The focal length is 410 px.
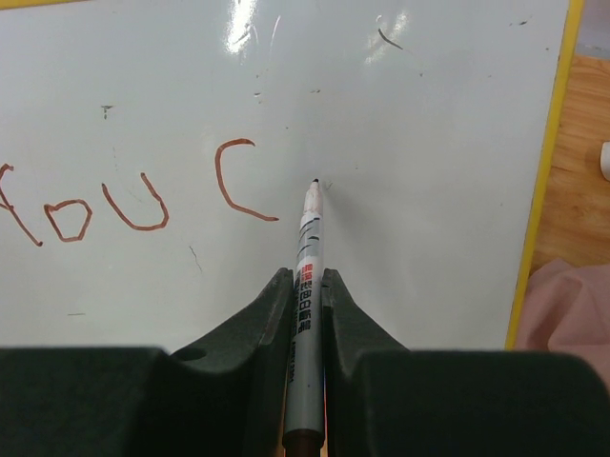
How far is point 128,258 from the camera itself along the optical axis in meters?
0.238

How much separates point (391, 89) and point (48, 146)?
167 millimetres

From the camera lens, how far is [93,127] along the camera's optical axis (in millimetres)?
199

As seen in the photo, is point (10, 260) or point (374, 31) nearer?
point (374, 31)

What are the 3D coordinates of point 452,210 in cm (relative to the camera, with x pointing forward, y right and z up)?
(21.8, 8.0, 1.0)

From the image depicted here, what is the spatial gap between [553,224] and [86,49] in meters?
0.371

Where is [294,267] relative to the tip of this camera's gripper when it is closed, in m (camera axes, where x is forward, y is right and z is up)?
(0.090, -0.008, -0.004)

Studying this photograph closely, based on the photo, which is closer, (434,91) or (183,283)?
(434,91)

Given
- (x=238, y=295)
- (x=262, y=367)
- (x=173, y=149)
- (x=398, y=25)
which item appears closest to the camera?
(x=262, y=367)

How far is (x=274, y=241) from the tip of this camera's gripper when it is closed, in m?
0.084

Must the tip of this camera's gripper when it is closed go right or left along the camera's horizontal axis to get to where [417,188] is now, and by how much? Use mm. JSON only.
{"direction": "right", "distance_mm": 58}

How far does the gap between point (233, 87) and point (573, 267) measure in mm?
306

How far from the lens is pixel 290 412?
95mm

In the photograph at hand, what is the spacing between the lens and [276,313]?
4.01 inches

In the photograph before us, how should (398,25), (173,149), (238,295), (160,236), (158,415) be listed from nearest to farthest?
(158,415) → (398,25) → (173,149) → (160,236) → (238,295)

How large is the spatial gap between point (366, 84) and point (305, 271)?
0.097 m

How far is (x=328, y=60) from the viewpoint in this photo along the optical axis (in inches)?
7.17

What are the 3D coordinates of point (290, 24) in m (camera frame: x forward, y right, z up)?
(0.175, -0.006, 0.088)

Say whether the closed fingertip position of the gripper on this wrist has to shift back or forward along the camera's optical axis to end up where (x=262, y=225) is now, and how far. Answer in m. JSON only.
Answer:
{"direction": "forward", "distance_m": 0.076}

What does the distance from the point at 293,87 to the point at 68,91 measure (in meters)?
0.103

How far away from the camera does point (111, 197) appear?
218mm

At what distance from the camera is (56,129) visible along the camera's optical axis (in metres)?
0.200

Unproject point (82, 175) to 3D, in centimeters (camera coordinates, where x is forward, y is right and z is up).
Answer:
(21.2, -11.2, 2.7)

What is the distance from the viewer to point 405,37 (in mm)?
177

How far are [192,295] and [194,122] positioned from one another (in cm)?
10.7

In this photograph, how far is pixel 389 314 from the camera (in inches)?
10.12

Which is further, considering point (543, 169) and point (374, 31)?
point (543, 169)
